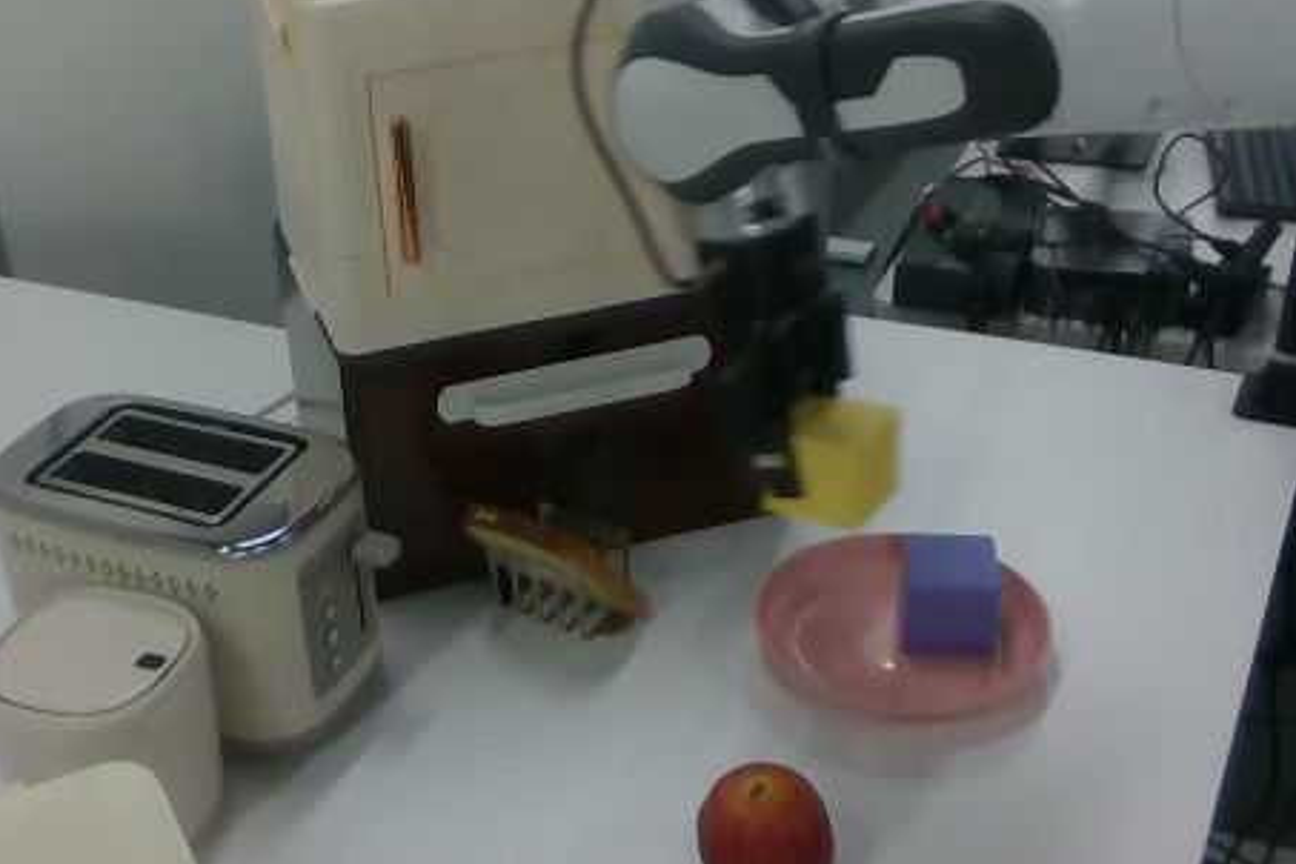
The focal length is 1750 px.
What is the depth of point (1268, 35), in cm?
66.8
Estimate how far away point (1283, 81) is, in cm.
67.7
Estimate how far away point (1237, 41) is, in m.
0.679
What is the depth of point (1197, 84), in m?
0.705
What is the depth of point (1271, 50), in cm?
67.1
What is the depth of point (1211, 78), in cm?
69.8
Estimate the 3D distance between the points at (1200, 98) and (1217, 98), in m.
0.007
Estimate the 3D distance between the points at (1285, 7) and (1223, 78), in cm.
4.1
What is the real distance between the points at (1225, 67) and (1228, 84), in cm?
0.8
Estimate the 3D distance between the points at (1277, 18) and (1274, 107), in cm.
4.3
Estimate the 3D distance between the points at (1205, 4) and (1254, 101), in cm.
4.5
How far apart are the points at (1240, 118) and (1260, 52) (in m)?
0.042
